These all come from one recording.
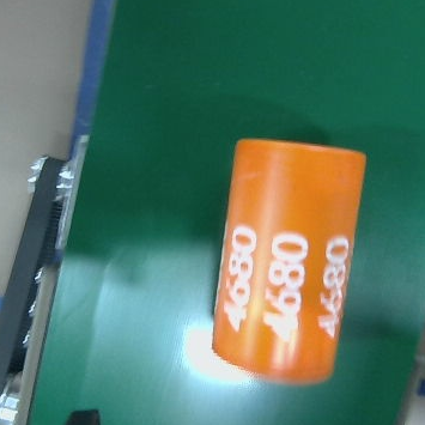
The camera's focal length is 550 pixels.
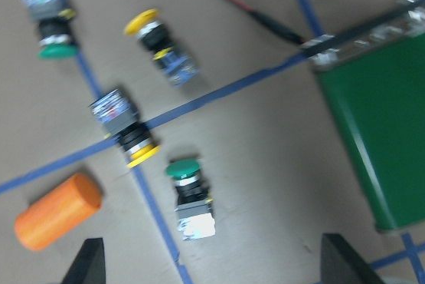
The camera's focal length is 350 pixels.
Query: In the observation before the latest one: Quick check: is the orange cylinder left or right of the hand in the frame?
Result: Right.
